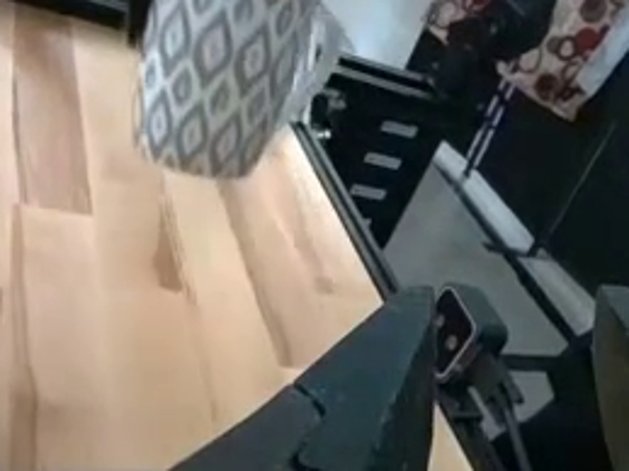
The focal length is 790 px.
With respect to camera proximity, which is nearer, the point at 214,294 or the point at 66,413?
the point at 66,413

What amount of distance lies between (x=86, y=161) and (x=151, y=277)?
0.119m

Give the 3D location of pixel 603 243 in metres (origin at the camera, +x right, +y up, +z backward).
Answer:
(0.973, -0.032, -2.538)

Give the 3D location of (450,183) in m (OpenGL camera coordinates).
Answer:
(0.554, 0.210, -3.131)

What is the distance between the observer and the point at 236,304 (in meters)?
0.477

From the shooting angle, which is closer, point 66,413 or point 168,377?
point 66,413

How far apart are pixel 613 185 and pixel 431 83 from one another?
1797 mm

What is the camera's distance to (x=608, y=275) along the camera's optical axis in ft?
8.271

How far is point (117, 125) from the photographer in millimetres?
601

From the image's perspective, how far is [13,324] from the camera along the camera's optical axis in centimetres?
40.2

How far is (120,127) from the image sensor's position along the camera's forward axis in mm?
599

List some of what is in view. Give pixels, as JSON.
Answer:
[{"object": "grey-and-white patterned mug", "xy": [229, 59]}]

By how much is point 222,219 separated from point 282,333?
11.2 centimetres

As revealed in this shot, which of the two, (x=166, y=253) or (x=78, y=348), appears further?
(x=166, y=253)

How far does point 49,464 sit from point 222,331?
12.7 centimetres

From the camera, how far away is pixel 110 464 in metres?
0.355

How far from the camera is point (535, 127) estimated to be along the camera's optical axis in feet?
9.265

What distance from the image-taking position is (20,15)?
694 mm
